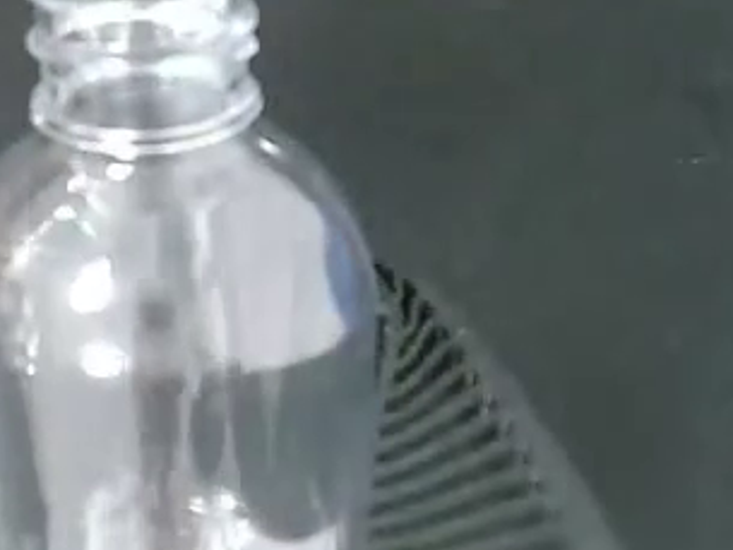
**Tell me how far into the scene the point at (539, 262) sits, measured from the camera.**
0.244 m

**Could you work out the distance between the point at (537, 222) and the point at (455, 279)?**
0.022 m

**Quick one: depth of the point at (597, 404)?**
0.251 m

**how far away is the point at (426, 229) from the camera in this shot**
0.236 m

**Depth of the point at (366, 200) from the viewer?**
0.231 m

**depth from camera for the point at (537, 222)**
0.243 m

